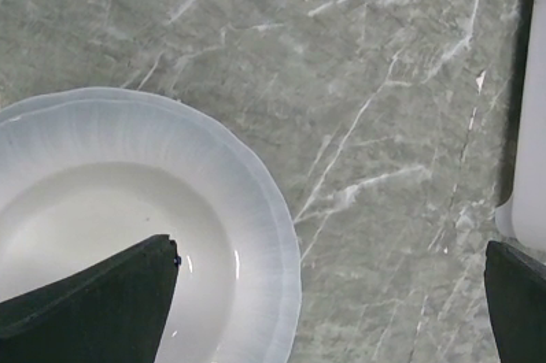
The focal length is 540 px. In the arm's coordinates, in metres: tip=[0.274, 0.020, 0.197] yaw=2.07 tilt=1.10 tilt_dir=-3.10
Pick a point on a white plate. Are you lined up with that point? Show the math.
White plate: at (67, 177)
Spot straight below the gripper: (128, 229)
Error right in the picture ~ -0.033 m
Error up in the picture ~ 0.026 m
Picture right, in the arm's axes = (cos(yaw), sin(yaw)) = (cos(2.07), sin(2.07)) = (-0.479, 0.878)
Picture up, in the arm's axes = (-sin(yaw), cos(yaw)) = (-0.878, -0.479)
Move = error right * picture right + error up * picture up = -0.033 * (-0.479, 0.878) + 0.026 * (-0.878, -0.479) = (-0.007, -0.041) m
Target = tip + move = (0.274, 0.020) + (-0.007, -0.041) = (0.267, -0.021) m
Length of the move = sqrt((-0.007)**2 + (-0.041)**2) = 0.042 m
Lined up (within 0.02 m)? 0.042 >= 0.02, so no
